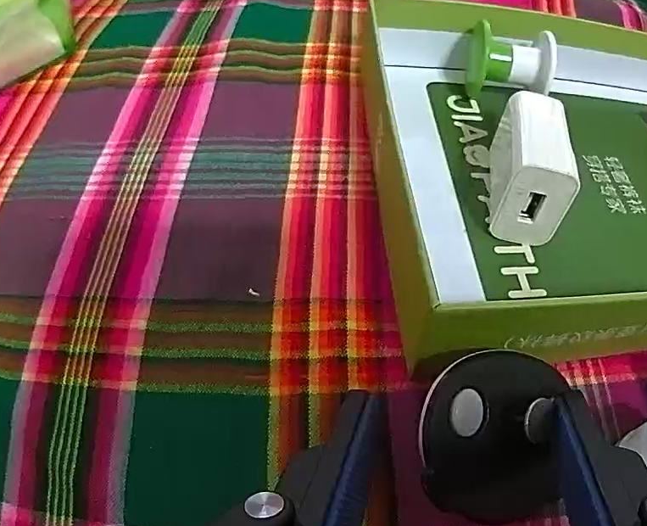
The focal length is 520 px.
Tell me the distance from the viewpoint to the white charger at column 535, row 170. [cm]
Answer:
Approximately 13.3 cm.
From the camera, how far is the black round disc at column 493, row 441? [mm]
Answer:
The depth is 105 mm.
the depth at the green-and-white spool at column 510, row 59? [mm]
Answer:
Looks like 183 mm.
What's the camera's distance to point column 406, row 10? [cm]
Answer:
Maybe 19.2 cm.
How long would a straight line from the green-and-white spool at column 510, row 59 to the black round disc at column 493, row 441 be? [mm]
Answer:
Close to 146 mm.
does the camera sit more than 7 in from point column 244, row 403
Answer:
nope
